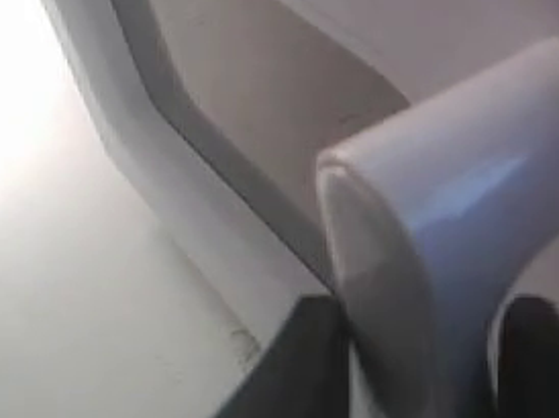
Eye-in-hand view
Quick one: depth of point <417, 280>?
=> Approx. 0.097m.
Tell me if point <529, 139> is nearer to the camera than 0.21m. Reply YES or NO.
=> YES.
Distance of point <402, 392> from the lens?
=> Approx. 0.112m.
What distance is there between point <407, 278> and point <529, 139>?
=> Approx. 0.018m.
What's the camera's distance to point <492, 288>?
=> Approx. 0.100m.
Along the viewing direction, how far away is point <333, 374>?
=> Approx. 0.101m.
